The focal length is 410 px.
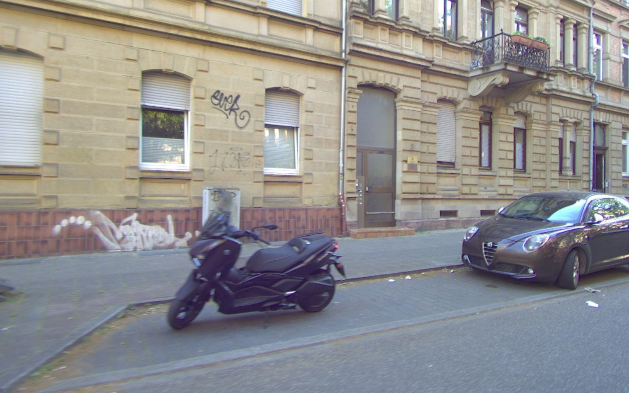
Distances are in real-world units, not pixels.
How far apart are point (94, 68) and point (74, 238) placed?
3.22m

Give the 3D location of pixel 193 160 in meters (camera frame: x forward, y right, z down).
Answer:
(8.83, -2.69, -0.77)

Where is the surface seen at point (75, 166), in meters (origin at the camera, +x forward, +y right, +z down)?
(7.60, -4.64, -0.56)

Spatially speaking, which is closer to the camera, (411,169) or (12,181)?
(12,181)

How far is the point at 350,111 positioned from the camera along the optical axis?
10855 millimetres

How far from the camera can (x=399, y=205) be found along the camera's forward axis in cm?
1193

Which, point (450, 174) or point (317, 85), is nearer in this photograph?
point (317, 85)

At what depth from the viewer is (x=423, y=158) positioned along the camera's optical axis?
12589mm

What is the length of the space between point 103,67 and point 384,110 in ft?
25.4

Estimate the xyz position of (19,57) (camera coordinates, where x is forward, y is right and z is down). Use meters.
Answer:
(7.22, -5.55, -2.51)

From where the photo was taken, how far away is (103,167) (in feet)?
25.8

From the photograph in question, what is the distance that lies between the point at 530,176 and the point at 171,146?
12.9 meters

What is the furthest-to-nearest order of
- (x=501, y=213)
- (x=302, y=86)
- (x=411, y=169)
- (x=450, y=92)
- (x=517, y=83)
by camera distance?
1. (x=517, y=83)
2. (x=450, y=92)
3. (x=411, y=169)
4. (x=302, y=86)
5. (x=501, y=213)

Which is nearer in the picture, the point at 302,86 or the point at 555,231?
the point at 555,231

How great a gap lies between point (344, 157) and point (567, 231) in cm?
543

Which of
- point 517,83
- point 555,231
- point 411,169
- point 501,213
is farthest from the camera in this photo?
point 517,83

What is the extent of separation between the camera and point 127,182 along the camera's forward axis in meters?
8.14

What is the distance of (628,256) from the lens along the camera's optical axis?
793 cm

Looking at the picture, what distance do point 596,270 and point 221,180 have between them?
754 cm

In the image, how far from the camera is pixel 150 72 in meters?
8.46

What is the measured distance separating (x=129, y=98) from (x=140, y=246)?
2937 mm

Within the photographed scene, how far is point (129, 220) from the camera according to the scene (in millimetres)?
8034

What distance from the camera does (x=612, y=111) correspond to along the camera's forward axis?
18658mm
